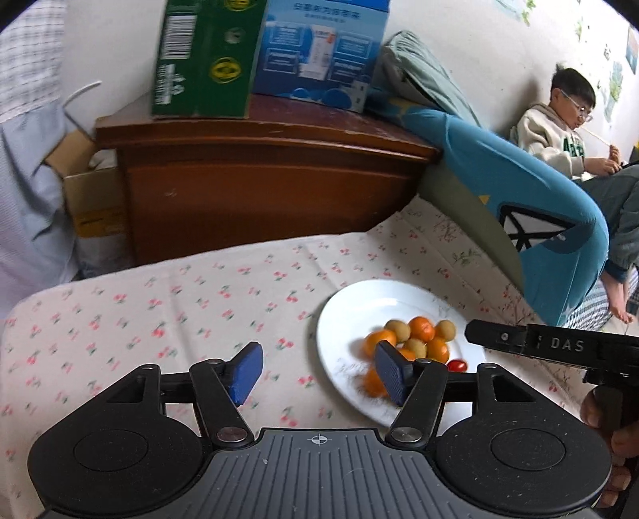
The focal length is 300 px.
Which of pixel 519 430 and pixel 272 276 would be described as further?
pixel 272 276

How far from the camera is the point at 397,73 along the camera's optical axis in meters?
0.43

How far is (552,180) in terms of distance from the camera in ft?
0.88

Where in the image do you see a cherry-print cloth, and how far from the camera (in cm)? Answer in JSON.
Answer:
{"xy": [159, 304], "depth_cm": 28.6}

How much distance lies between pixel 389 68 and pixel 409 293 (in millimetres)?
405

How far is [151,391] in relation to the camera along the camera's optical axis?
7.3cm

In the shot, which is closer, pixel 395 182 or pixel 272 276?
pixel 272 276

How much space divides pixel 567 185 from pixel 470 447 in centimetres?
36.5

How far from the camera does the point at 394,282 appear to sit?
15.06 inches

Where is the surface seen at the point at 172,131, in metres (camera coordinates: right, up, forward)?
(-0.165, 0.160, 0.275)

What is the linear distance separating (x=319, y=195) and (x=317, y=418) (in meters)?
0.30

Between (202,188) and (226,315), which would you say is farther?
(202,188)

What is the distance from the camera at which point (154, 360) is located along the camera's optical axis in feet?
0.78

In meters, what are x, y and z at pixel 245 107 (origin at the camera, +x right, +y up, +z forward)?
(-0.085, 0.190, 0.292)

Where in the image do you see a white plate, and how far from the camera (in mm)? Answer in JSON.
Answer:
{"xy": [351, 308], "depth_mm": 338}

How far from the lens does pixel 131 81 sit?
0.49 m

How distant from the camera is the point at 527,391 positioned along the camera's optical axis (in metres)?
0.07

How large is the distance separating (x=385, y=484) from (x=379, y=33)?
0.63m

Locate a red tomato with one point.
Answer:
(457, 364)

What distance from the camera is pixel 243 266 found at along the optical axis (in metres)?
0.36
